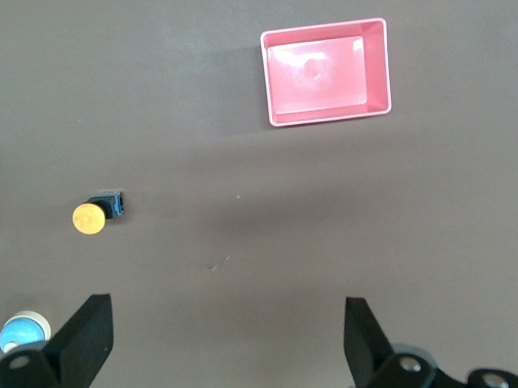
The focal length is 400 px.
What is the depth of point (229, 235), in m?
0.560
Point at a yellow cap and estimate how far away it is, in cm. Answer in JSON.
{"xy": [88, 218], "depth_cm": 47.0}
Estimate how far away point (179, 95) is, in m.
0.526
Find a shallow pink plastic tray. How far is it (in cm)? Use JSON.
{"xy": [325, 70], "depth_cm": 52.3}
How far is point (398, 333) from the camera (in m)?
0.591
